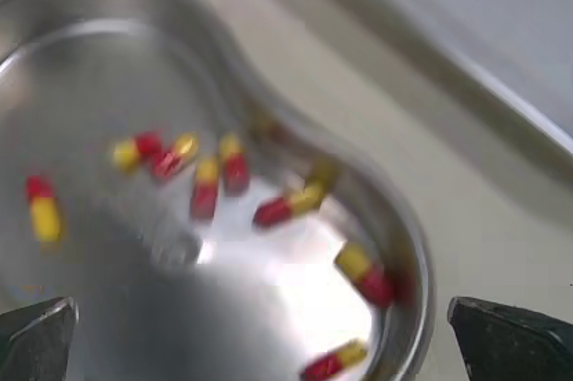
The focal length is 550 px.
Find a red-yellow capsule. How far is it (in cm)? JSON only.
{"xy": [352, 262], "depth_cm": 17.0}
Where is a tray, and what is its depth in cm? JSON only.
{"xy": [203, 318], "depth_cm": 16.8}
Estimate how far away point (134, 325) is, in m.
0.168
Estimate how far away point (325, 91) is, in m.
0.197
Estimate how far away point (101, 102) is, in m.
0.192
